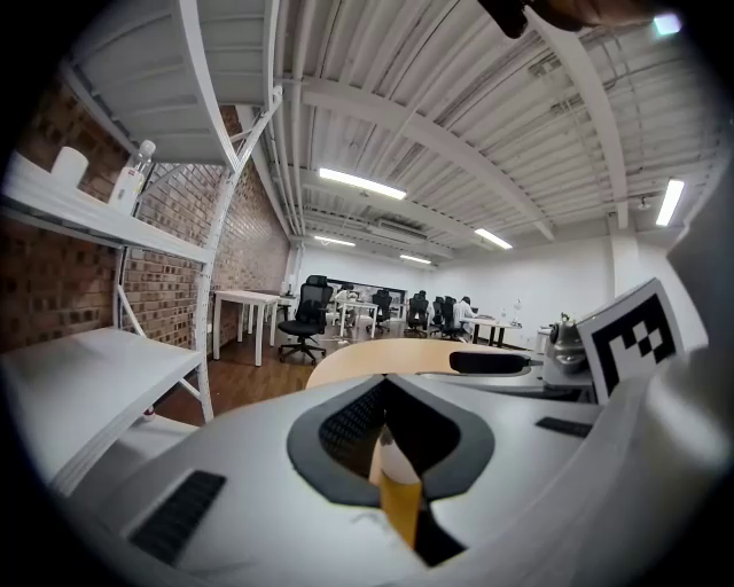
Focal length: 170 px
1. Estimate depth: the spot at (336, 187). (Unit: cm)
254.2 centimetres.
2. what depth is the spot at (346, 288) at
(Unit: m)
4.296 metres.
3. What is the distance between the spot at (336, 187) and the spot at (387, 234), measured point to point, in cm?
173.2 centimetres.
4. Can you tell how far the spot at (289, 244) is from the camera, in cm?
453.7 centimetres.
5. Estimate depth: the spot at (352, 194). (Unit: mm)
2645 millimetres.
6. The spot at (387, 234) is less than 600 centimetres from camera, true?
Yes.
